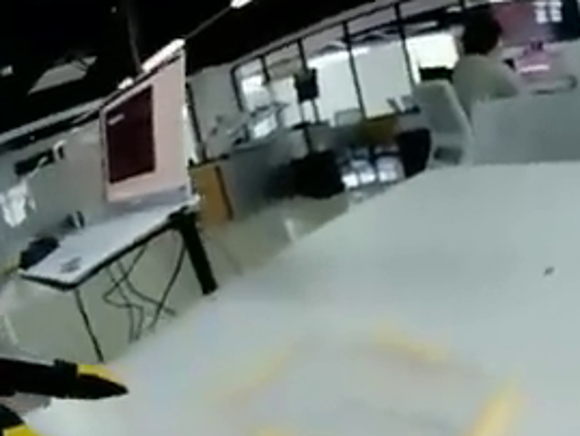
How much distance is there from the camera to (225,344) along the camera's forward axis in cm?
54.6

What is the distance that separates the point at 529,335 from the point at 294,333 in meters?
0.26

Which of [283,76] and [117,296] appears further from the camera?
[283,76]

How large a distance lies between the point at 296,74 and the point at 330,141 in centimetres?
101.3

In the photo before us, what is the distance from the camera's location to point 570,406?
0.26 meters

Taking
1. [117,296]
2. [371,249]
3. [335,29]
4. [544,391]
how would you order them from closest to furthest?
[544,391]
[371,249]
[117,296]
[335,29]

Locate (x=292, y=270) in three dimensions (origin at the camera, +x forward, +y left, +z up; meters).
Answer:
(0.737, -0.003, -0.085)

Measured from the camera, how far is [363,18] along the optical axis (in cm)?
505.3

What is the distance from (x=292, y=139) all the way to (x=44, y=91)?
126.65 inches

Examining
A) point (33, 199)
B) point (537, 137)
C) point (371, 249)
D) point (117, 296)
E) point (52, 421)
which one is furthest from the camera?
point (33, 199)

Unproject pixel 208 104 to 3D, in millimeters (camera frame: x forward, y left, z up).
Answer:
(5804, 1103, 1477)

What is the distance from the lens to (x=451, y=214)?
77.4 cm

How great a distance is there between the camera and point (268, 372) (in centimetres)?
45.1

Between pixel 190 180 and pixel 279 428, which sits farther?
pixel 190 180

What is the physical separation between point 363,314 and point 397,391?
0.16m

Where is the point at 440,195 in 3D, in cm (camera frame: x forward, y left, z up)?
(92.3, -31.3, 5.2)

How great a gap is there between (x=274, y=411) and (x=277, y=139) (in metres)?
4.79

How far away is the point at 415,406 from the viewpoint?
12.78 inches

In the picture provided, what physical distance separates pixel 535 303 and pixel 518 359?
0.319 feet

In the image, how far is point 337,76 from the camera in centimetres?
512.9

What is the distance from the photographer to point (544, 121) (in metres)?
1.20

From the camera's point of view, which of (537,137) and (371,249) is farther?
(537,137)

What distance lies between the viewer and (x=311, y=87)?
5.04 meters
